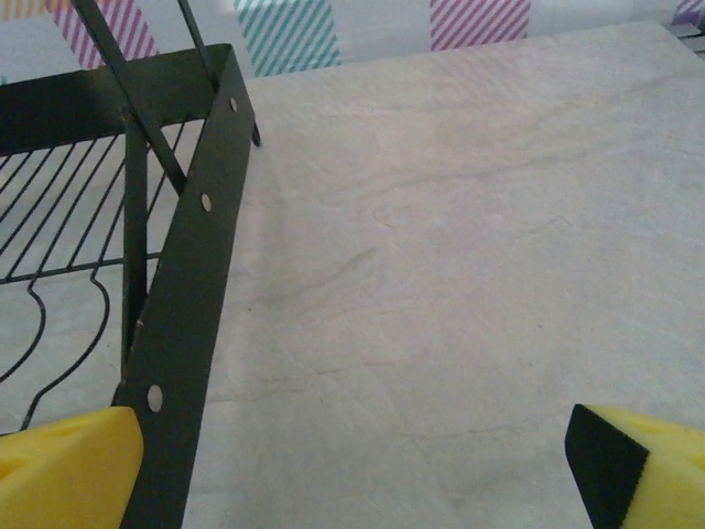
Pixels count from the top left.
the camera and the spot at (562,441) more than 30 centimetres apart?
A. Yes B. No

B.

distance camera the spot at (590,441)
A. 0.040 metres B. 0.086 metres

B.

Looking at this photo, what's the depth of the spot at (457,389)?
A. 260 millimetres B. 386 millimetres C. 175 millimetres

C.

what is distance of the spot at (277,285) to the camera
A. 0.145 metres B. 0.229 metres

B.

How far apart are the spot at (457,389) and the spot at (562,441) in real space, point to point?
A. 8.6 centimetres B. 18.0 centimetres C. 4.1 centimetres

C.

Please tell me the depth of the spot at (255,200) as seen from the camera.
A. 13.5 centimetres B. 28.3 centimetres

B.

